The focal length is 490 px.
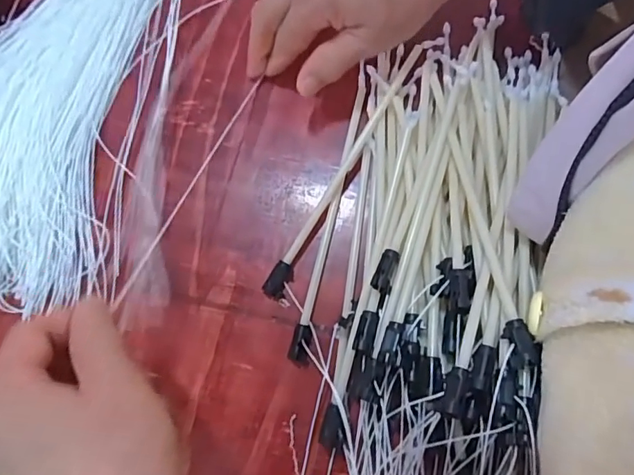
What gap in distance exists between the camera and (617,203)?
205 millimetres

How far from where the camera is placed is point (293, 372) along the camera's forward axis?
326mm

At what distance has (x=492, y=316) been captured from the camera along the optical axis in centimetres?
25.2

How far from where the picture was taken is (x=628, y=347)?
177mm

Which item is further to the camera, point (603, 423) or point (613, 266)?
point (613, 266)

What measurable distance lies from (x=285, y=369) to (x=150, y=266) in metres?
0.109

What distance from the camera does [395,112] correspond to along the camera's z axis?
0.337 metres

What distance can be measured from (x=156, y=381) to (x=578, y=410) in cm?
25.7

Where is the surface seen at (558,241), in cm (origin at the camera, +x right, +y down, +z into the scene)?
(11.6, 0.2, 23.1)

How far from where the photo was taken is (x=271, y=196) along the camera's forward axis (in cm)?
35.7

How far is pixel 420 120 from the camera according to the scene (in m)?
0.334

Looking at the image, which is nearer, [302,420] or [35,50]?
[302,420]

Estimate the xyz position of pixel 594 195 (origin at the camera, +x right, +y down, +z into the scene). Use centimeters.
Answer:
(12.4, -1.9, 21.4)

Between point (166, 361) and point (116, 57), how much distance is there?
0.758 ft

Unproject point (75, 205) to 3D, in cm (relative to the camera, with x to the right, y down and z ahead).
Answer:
(-16.9, -2.2, 35.7)

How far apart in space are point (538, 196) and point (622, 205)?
1.66 inches

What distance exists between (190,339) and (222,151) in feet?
0.447

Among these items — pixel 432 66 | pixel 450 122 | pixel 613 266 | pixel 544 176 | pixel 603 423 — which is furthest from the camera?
pixel 432 66

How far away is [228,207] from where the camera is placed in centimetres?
35.3

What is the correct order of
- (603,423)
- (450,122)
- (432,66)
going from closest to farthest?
(603,423), (450,122), (432,66)

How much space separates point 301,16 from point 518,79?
0.161m

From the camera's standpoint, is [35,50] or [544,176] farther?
[35,50]

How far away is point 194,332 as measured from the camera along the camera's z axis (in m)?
0.341
